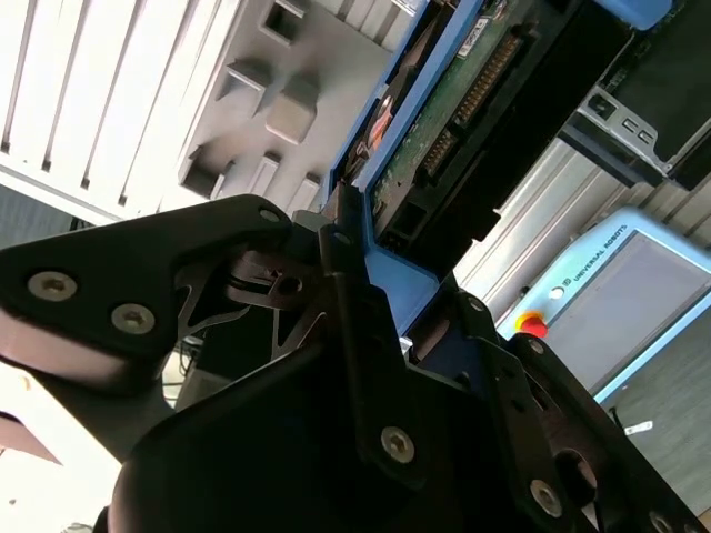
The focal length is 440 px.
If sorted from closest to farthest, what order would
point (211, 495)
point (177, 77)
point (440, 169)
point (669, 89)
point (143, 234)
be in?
point (211, 495) → point (143, 234) → point (440, 169) → point (669, 89) → point (177, 77)

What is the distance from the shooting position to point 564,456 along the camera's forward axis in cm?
10.1

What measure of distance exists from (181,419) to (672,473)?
2.853 metres

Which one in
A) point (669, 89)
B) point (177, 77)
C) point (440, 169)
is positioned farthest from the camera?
point (177, 77)

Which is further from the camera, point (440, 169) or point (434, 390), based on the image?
point (440, 169)

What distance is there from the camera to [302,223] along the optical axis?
0.123 metres

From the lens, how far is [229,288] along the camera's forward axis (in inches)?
4.09

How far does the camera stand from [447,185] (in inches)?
4.78

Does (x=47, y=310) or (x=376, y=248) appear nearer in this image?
(x=47, y=310)

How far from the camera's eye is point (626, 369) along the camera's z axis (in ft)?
1.986

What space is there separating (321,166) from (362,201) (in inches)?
12.66

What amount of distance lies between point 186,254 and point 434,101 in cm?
9.0

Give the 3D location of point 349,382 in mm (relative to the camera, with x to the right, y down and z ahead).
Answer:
(-1, 20, 73)

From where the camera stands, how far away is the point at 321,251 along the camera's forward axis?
109mm

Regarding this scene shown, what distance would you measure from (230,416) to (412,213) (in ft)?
0.261

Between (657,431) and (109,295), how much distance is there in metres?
2.532

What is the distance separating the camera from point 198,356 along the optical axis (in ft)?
4.059

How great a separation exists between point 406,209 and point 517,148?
33mm

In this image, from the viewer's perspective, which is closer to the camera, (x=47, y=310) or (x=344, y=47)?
(x=47, y=310)

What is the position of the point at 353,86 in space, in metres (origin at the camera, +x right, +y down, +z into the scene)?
(-0.001, -0.171, 0.422)

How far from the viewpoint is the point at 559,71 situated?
0.107 m

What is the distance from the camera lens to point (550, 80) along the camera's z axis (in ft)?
0.353

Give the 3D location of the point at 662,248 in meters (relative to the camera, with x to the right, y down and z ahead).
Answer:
(0.352, -0.018, 0.497)
